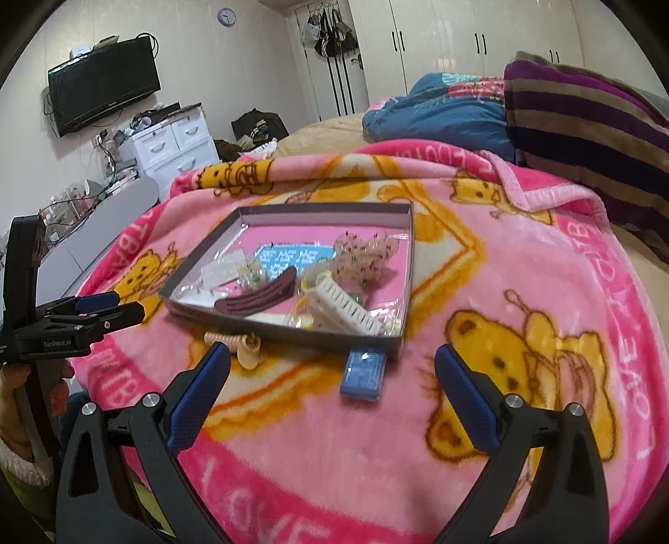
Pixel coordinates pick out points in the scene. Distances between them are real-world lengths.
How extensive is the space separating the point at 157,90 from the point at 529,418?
204.7 cm

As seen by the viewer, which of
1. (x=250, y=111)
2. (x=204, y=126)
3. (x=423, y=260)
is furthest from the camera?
(x=250, y=111)

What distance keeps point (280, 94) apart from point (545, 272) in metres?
3.104

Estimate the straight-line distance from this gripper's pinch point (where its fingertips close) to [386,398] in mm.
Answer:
99

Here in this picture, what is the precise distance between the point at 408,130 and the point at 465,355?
55.8 centimetres

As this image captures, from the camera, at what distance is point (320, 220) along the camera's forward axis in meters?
0.405

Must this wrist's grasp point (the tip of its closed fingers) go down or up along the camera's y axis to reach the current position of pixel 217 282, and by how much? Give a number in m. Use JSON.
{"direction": "up", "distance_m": 0.028}

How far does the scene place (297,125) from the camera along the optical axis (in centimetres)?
280.4

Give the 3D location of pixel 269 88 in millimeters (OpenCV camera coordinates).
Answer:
(-697, -2031, 2180)

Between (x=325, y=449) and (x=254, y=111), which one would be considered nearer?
(x=325, y=449)

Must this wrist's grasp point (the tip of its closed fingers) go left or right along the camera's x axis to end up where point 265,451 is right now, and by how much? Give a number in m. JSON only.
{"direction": "left", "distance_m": 0.056}

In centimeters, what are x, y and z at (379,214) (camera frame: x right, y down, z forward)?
(6.9, -9.3, 37.1)

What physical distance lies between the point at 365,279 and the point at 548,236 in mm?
304

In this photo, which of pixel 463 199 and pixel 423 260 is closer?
pixel 423 260

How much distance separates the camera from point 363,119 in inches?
33.53

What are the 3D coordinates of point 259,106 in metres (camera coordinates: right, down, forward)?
(-0.758, -1.756, 2.152)

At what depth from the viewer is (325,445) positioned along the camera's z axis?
0.168 meters

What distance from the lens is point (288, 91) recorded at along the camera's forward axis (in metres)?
2.494

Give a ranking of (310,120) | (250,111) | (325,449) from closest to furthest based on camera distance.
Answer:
(325,449)
(250,111)
(310,120)

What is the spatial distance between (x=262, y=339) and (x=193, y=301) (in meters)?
0.124

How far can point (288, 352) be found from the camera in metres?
0.240

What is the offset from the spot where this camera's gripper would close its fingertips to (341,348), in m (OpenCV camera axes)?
(0.006, 0.028, 0.093)

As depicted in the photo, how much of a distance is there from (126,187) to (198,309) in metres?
1.213

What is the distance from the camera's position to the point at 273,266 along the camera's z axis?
342mm

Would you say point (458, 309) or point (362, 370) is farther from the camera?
point (458, 309)

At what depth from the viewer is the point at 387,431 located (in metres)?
0.169

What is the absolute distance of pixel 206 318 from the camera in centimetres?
26.0
